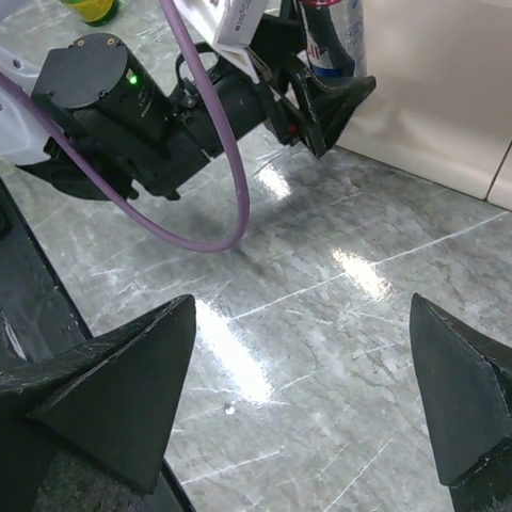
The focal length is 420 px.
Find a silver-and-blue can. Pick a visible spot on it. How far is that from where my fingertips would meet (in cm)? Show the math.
Where the fingertips would meet: at (300, 305), depth ≈ 14.9 cm
Silver-and-blue can: at (334, 21), depth ≈ 31.9 cm
Ahead = object depth − fingertip depth = 31.9 − 14.9 = 17.0 cm
Right of the fingertips ≈ 2.0 cm
Down from the fingertips ≈ -19.6 cm
Straight-line distance = √(ahead² + right² + down²) = √(17.0² + 2.0² + (-19.6)²) = 26.0 cm
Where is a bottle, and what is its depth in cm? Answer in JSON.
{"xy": [99, 18], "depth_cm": 56.4}
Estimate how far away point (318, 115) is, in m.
0.336
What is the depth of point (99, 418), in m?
0.084
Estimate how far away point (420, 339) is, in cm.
13.0
